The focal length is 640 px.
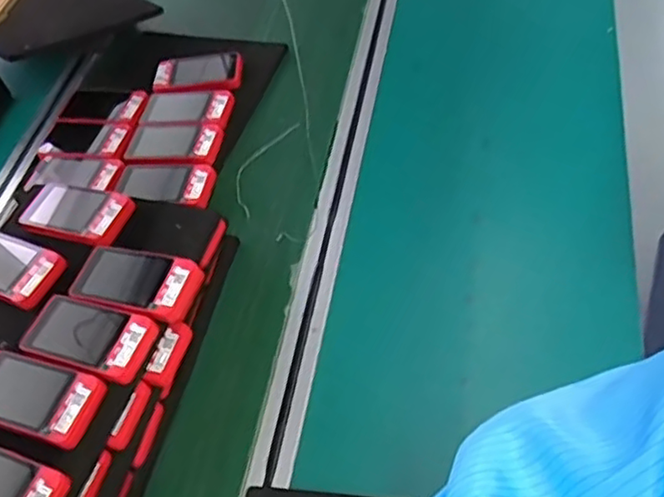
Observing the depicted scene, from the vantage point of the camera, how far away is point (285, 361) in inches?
24.96

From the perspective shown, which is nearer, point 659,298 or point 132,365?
point 132,365

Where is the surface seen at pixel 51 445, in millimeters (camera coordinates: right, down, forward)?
(-232, 163, 531)

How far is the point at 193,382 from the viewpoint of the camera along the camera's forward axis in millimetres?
625

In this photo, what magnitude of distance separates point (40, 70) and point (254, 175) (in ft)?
1.28

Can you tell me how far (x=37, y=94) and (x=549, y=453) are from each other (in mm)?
885

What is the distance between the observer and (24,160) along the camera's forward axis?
0.85 meters

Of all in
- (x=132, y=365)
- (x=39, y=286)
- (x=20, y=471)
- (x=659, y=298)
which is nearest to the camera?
(x=20, y=471)

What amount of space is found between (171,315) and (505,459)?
1.211ft

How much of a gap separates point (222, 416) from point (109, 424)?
0.11m

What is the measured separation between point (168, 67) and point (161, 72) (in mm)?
11

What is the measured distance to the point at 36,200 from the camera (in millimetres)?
693

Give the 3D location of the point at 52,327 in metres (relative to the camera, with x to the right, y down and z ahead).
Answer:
(-0.340, 0.096, 0.785)

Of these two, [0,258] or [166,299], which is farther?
[0,258]

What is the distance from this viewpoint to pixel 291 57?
2.927 feet

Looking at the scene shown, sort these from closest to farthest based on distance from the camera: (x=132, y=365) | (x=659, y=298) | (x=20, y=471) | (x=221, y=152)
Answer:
(x=20, y=471)
(x=132, y=365)
(x=221, y=152)
(x=659, y=298)

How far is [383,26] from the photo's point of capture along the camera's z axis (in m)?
0.88

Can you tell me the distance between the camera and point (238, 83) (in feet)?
2.81

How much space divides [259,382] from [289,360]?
36mm

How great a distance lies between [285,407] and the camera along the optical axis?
60.4cm

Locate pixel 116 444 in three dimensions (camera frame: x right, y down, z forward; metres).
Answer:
(-0.186, 0.169, 0.556)

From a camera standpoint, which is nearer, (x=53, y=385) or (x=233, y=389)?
(x=53, y=385)

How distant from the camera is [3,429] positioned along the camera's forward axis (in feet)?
1.80
